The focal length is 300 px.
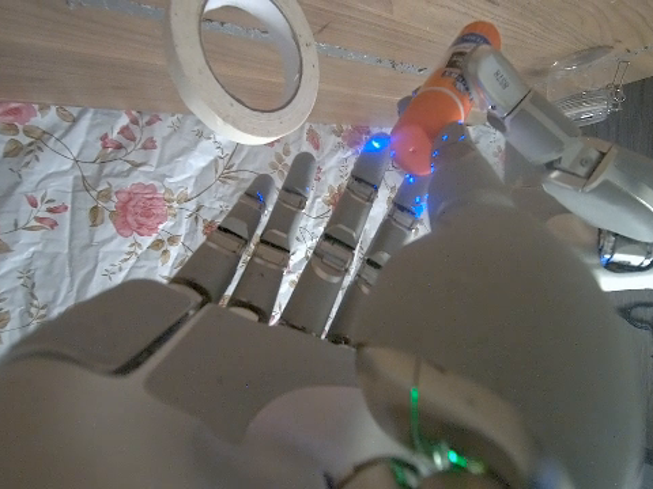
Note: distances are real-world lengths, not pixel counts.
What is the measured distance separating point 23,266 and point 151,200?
17.9 cm

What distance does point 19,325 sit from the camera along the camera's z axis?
400mm

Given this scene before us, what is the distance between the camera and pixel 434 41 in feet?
1.206

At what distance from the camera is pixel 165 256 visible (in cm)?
50.0

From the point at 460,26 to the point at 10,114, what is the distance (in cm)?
55.6

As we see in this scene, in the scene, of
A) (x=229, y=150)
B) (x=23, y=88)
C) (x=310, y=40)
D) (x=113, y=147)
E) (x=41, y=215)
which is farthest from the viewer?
(x=229, y=150)

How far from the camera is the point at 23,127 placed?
1.303 ft

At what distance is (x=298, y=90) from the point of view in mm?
246

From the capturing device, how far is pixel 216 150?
540mm

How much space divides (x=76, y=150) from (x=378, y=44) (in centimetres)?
43.0

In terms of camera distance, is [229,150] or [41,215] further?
[229,150]

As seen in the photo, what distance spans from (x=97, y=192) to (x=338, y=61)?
0.382 meters

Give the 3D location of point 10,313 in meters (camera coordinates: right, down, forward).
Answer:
(-0.424, 0.086, 0.395)

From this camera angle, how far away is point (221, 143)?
54.3 centimetres

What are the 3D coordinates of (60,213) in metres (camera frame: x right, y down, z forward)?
(-0.375, -0.039, 0.421)

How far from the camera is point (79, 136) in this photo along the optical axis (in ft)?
1.413

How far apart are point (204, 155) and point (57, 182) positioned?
8.11 inches

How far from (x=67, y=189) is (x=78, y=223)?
0.045 m

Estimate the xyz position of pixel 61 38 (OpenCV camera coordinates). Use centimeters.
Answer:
(-23.7, -17.0, 27.3)

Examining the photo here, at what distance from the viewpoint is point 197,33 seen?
0.195 m

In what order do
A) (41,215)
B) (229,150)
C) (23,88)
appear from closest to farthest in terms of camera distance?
(23,88)
(41,215)
(229,150)

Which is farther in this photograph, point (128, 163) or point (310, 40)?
point (128, 163)

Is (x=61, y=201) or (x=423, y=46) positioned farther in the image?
(x=61, y=201)
